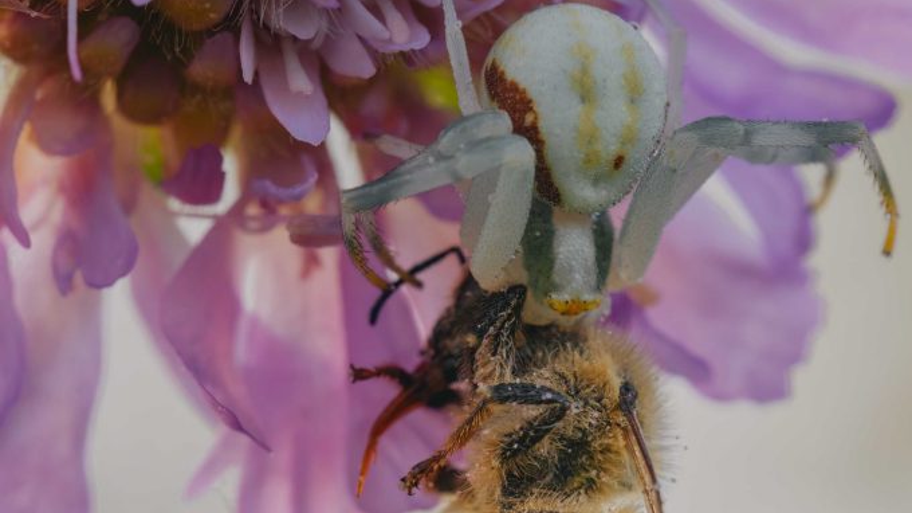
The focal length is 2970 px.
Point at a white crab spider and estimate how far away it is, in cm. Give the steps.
Position in the image: (580, 155)
Endpoints: (341, 196), (864, 126)
Span in pixels = sqrt((864 - 341)^2 + (196 - 126)^2) = 528 px
True span: about 1.2 cm
Depth = focal length * true span / span in pixels = 2970 * 1.2 / 528 = 6.8 cm
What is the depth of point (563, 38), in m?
0.067
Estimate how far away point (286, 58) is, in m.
0.072
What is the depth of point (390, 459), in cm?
7.7
